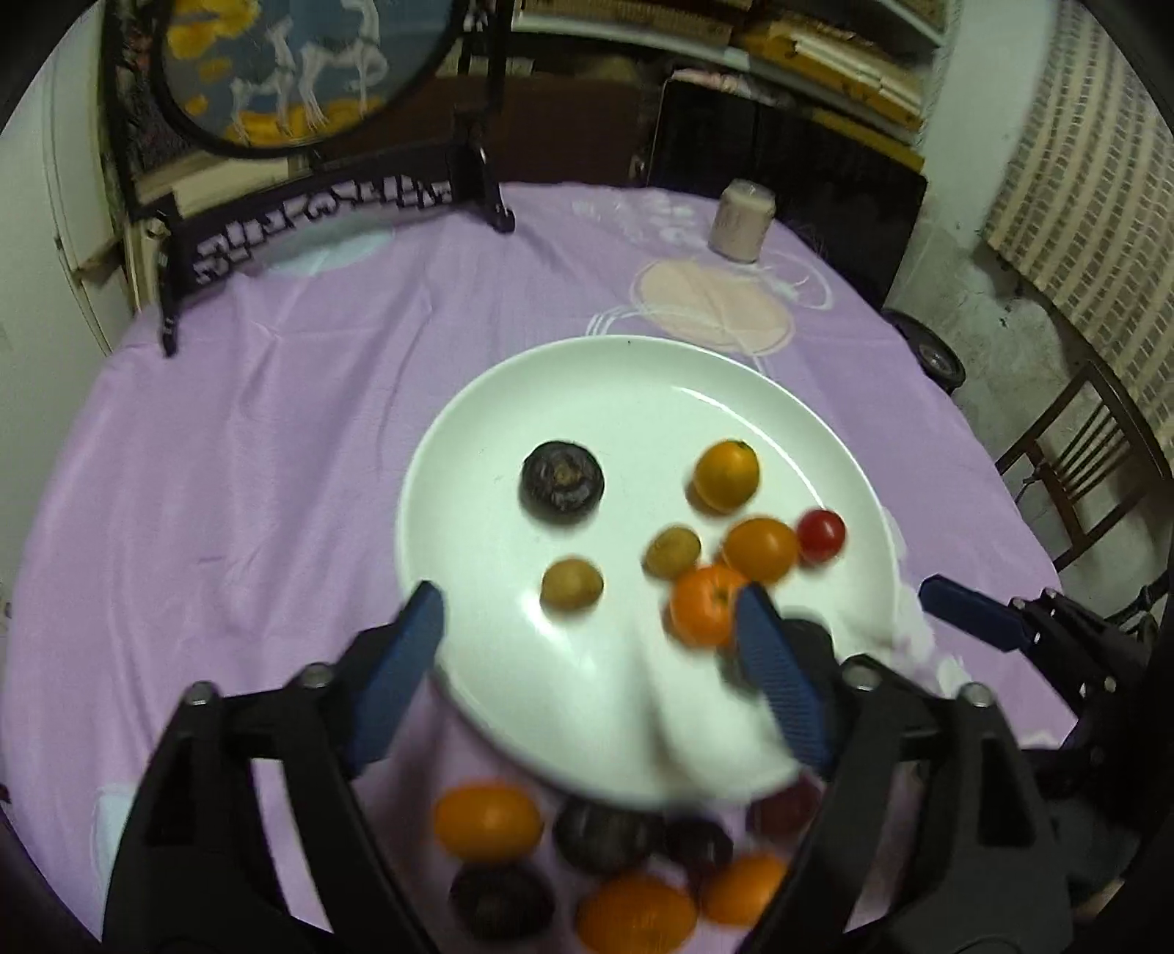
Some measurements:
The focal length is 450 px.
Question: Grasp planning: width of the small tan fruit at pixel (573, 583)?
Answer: ~26 millimeters.

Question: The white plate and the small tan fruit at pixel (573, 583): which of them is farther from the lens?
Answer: The white plate.

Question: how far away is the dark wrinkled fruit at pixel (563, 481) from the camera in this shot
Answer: ~211 millimeters.

